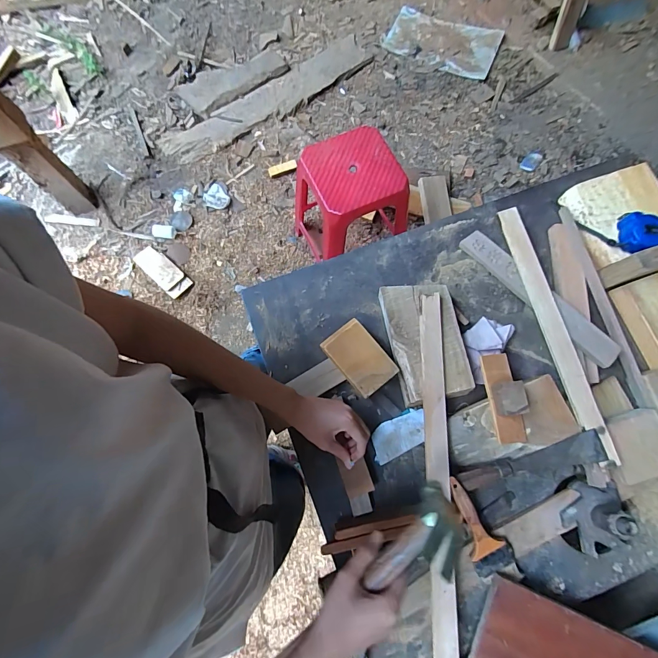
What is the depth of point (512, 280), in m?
0.587
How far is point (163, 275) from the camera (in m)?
1.417
